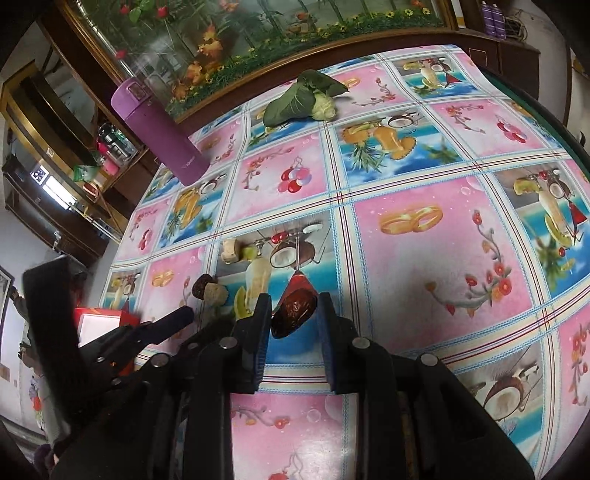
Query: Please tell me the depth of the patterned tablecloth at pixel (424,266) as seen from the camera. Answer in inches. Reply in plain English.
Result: Maybe 5.5 in.
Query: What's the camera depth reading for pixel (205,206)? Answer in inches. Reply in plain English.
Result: It's about 12.0 in away.
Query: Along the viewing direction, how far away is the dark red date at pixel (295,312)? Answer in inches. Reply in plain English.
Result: I'd estimate 4.6 in.
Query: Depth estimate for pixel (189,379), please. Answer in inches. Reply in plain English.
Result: Roughly 2.6 in.
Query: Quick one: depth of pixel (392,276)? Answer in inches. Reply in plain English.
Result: Estimated at 5.8 in.
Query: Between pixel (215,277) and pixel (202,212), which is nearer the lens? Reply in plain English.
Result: Pixel (215,277) is in front.
